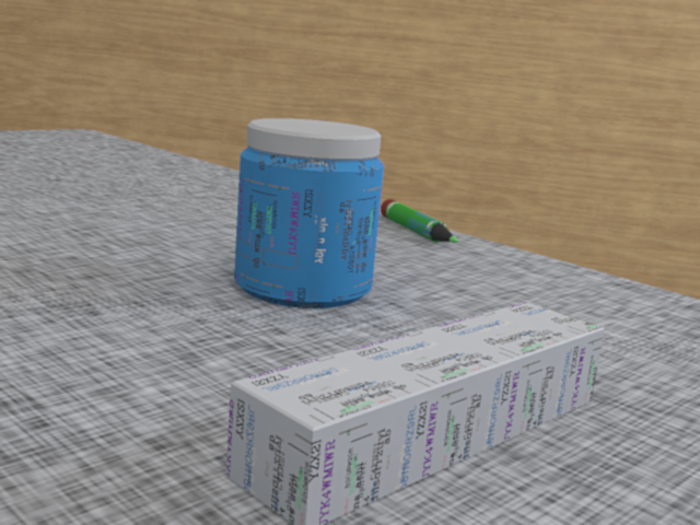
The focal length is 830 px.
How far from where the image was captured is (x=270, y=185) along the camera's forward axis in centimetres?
47.8

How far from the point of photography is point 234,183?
87.5 centimetres

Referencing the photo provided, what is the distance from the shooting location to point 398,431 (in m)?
0.295

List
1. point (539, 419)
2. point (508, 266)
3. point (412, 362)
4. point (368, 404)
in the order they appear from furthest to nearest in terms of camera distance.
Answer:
1. point (508, 266)
2. point (539, 419)
3. point (412, 362)
4. point (368, 404)

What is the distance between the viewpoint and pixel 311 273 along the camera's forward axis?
1.596 ft

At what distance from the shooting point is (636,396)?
41.0 cm

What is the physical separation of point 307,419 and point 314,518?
0.034 m

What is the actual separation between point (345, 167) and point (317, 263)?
5.8cm

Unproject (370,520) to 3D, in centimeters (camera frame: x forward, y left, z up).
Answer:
(28.5, -0.7, -8.9)

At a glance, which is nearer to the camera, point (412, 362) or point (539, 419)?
point (412, 362)

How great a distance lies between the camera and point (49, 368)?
1.258 ft

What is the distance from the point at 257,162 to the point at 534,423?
220mm

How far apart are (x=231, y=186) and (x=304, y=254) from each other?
0.392 meters

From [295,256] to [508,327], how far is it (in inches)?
6.01

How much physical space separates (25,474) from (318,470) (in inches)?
4.25

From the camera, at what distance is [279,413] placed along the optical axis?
0.903 ft

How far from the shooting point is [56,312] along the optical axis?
45.5 cm

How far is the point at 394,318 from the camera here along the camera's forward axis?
1.618 ft

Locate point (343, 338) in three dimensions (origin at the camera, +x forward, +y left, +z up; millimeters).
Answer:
(454, 3, -42)

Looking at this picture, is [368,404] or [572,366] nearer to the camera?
[368,404]

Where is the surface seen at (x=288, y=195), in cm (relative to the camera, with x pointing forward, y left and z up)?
(47.5, 3.5, 3.9)

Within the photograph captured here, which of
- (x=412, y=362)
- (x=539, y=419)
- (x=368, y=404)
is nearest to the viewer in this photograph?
(x=368, y=404)

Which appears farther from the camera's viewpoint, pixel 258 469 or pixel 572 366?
pixel 572 366
